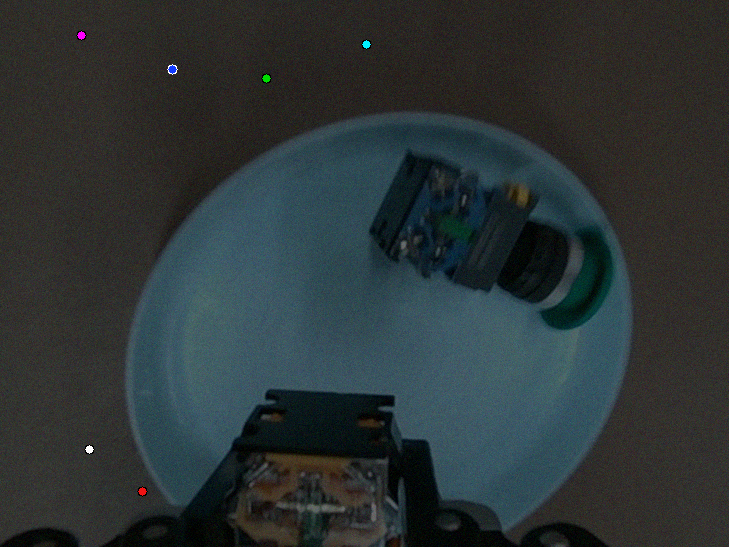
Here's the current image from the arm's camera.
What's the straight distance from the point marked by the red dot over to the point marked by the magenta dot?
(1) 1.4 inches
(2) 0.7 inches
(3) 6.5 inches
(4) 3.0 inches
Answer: (3)
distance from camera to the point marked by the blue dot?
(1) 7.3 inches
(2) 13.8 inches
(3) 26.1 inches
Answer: (1)
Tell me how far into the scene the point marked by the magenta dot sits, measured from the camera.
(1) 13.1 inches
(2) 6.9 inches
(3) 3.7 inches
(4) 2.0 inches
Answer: (2)
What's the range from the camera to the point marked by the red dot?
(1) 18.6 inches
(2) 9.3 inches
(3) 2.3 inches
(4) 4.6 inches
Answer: (2)
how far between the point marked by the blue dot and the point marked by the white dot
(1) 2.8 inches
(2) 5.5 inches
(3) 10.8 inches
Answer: (2)
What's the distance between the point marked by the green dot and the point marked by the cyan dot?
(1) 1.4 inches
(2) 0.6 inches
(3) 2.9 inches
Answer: (1)
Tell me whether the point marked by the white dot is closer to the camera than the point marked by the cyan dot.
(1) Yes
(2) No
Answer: (2)
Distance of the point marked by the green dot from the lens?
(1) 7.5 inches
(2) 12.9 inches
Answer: (1)
